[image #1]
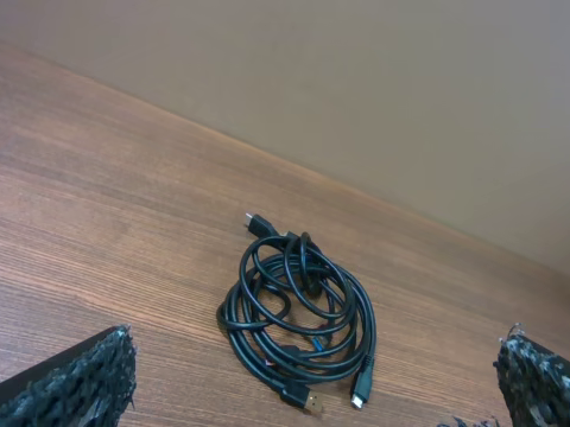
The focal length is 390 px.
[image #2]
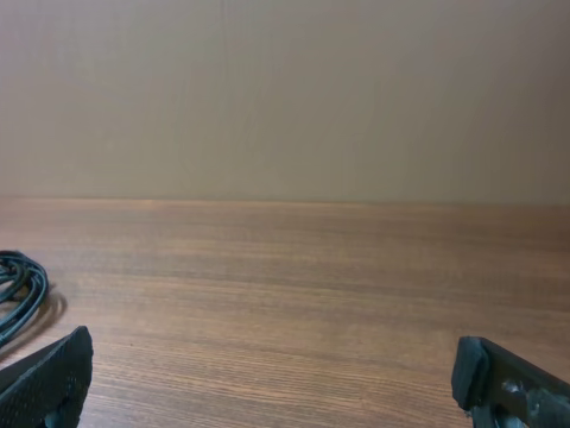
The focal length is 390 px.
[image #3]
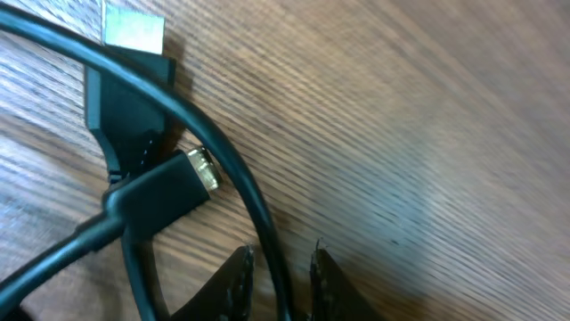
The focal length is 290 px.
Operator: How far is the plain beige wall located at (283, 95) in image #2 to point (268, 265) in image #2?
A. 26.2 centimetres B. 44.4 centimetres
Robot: A
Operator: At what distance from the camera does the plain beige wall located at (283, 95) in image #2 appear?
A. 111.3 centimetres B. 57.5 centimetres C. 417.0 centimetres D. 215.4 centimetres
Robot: B
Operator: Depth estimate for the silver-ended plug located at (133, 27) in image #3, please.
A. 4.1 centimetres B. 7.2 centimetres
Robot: B
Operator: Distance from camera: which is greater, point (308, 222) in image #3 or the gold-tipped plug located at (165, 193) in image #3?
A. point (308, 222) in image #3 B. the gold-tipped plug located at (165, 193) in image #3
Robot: A
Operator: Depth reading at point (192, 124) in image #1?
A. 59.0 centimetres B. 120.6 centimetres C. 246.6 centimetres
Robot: A
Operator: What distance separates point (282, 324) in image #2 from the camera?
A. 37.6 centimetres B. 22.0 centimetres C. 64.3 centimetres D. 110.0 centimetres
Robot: A
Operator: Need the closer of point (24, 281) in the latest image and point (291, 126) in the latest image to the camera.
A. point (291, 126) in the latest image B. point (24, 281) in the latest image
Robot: B
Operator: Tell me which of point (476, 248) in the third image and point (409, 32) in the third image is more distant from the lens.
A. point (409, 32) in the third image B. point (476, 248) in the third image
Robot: B
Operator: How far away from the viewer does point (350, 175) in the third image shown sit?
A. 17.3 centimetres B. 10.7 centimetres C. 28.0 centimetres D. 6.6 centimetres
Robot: B
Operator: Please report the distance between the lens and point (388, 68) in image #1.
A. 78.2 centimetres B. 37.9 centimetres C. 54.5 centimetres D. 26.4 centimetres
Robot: C
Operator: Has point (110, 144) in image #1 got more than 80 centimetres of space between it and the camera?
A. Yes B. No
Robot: B
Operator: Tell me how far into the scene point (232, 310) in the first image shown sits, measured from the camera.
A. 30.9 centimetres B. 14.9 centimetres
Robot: A
